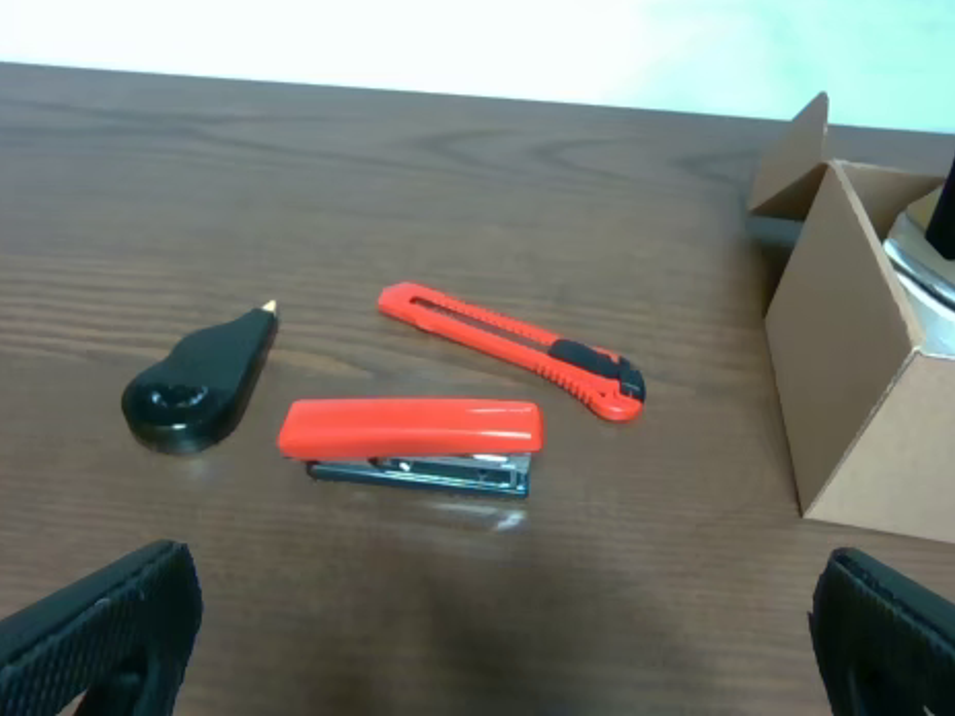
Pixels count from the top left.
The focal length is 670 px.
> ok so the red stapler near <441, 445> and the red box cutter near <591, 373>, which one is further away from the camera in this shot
The red box cutter.
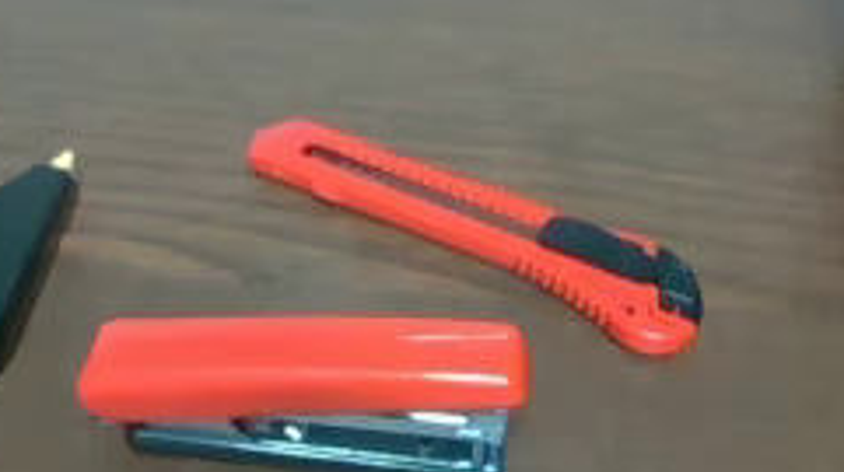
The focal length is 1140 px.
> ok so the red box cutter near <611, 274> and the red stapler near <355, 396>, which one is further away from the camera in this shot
The red box cutter.
